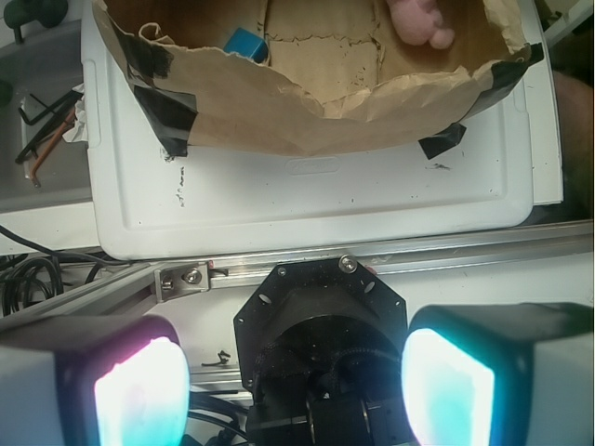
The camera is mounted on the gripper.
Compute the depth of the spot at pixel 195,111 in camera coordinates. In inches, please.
7 in
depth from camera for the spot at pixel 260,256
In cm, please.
28 cm
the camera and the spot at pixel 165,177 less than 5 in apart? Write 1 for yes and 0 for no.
0
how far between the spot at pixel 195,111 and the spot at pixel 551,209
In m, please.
0.34 m
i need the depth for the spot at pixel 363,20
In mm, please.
265 mm
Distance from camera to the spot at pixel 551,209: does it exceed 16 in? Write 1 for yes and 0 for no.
0
